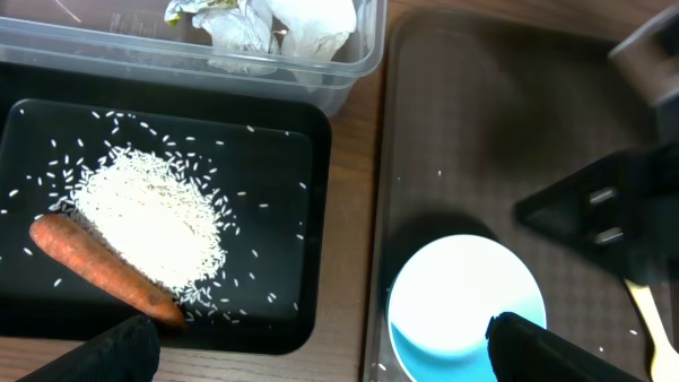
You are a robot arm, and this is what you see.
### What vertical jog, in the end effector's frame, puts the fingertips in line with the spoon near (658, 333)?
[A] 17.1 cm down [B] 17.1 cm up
A

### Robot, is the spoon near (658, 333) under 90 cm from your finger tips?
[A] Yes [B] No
A

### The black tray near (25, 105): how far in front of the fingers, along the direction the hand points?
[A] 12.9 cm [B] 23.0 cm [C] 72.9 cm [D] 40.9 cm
B

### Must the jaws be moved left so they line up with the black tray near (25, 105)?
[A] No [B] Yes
B

